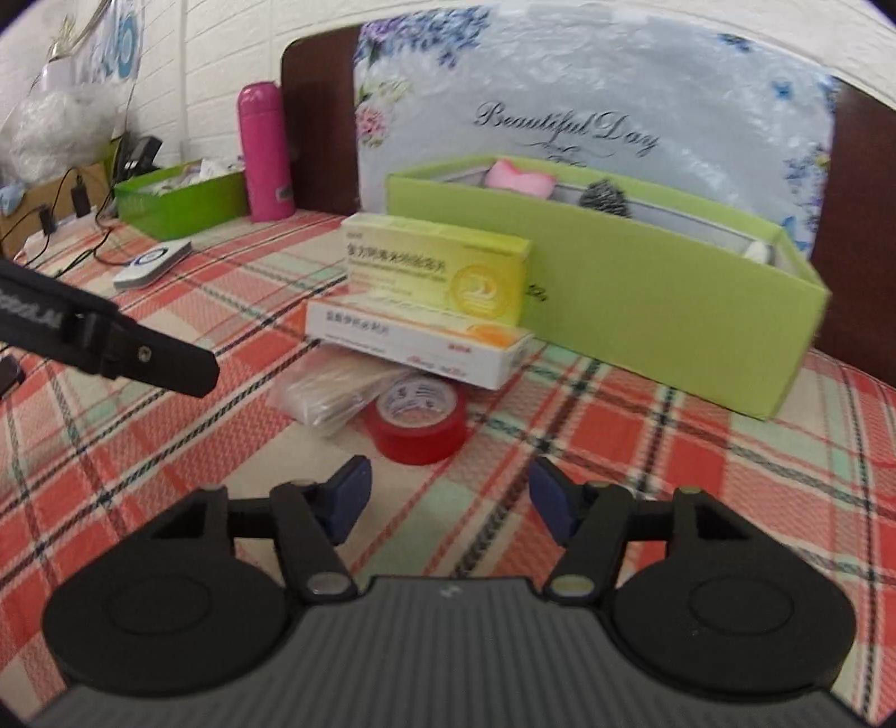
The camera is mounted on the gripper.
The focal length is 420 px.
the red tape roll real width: 4.4 cm
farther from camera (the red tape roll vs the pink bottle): The pink bottle
